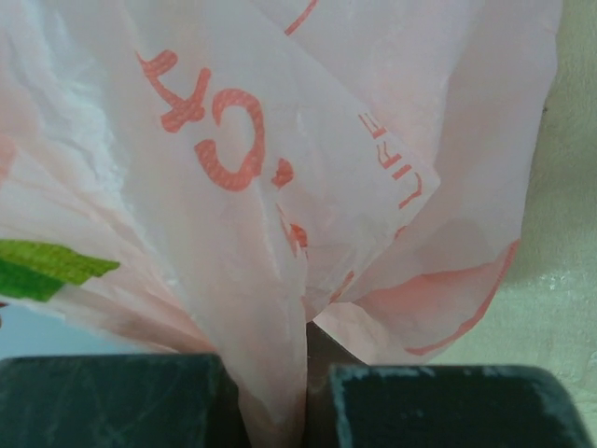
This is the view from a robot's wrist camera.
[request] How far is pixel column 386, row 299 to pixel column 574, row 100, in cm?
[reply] Just about 11.9 cm.
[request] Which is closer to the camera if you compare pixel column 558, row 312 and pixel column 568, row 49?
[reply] I'd say pixel column 568, row 49.
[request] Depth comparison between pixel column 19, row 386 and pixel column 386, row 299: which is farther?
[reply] That's pixel column 386, row 299.
